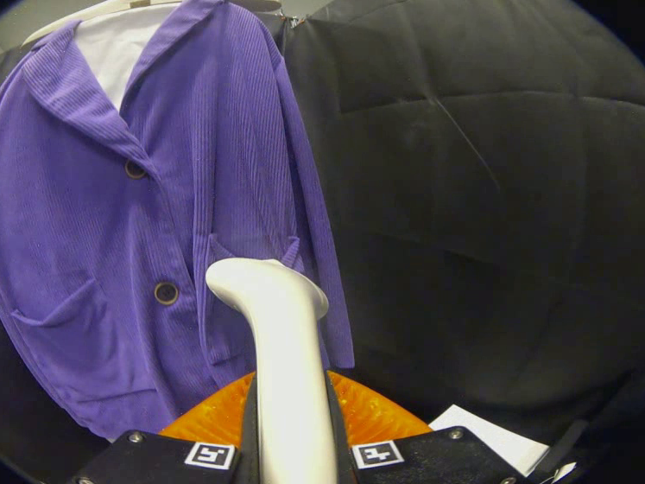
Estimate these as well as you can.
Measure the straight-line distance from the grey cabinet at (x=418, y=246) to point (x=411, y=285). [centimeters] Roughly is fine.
I'd need a view that shows the grey cabinet, and this one doesn't.
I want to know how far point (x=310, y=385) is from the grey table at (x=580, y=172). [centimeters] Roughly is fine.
I can't spot any grey table.
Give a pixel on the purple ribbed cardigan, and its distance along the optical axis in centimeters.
(x=139, y=215), 20 centimeters
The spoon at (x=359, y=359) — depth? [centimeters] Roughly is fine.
I can't find the spoon in this picture.
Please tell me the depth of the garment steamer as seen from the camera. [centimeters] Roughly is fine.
~10 centimeters
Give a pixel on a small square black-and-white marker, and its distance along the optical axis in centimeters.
(x=210, y=454), 5 centimeters
